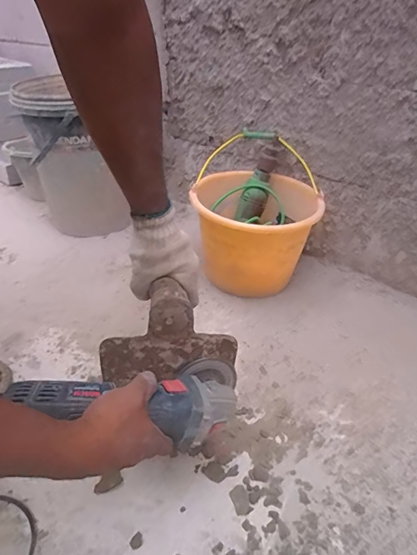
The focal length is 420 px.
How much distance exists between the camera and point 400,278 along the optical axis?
92.0 cm

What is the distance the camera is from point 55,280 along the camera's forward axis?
3.303 feet

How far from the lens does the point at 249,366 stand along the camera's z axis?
0.766m

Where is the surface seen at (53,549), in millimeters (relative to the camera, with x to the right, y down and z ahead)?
(-196, 346, 524)

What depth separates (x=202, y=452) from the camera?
0.628m

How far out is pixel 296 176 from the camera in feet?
3.186

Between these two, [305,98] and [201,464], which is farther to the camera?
[305,98]

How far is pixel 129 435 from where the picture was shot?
38.8 cm

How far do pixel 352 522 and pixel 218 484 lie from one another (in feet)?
0.603

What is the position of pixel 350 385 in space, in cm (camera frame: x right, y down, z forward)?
(24.8, 18.9, 71.9)

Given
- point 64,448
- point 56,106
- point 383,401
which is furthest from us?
point 56,106

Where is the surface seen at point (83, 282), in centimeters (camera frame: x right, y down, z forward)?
(-30.1, 1.2, 100.3)

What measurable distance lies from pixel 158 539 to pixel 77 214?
850mm

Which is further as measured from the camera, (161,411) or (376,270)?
(376,270)

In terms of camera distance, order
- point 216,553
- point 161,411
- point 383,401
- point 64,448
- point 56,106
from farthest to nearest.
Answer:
point 56,106 → point 383,401 → point 216,553 → point 161,411 → point 64,448

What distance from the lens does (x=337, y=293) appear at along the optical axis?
950mm

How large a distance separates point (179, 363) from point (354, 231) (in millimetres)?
589

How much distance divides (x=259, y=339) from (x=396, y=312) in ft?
1.007

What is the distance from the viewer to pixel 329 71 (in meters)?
0.827

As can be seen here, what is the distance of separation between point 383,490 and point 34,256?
93.9cm

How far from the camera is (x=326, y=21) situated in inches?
31.40

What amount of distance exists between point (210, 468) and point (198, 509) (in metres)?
0.057

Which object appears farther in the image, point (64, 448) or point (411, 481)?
point (411, 481)
